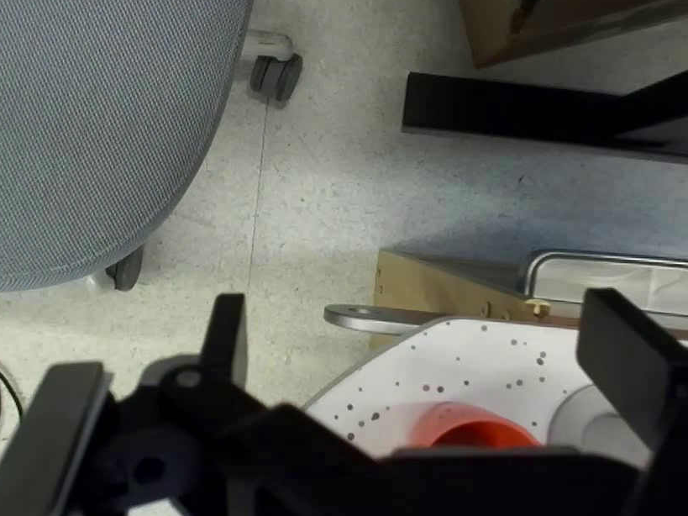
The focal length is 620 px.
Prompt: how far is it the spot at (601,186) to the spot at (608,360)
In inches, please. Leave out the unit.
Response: 30

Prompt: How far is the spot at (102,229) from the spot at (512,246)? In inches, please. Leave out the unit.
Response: 24

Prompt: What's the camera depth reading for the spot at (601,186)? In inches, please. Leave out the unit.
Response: 33

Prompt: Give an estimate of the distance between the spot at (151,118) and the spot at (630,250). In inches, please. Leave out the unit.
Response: 27

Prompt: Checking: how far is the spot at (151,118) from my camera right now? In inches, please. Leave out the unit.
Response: 14

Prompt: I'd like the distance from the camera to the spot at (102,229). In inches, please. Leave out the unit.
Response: 15

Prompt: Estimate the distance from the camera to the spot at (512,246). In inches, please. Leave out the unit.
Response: 33

